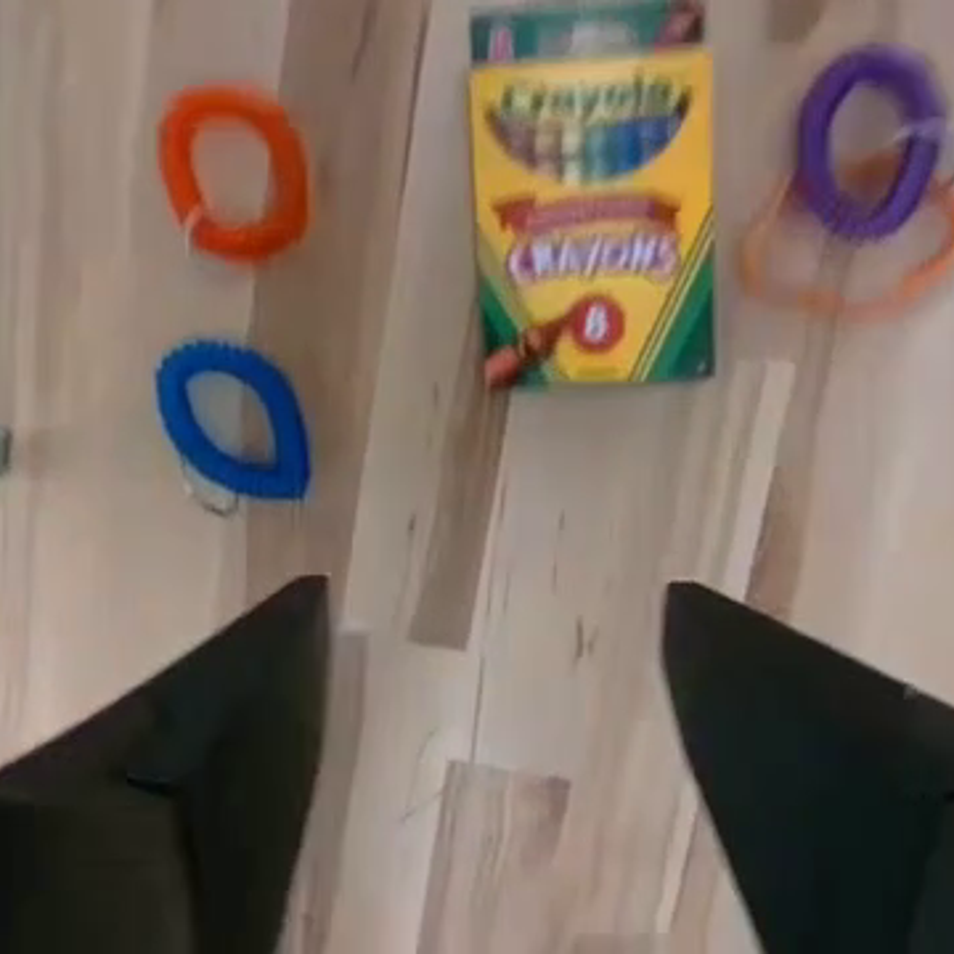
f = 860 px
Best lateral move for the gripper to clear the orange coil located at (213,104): right.
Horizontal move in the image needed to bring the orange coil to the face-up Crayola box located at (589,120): right.
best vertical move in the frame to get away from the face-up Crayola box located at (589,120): down
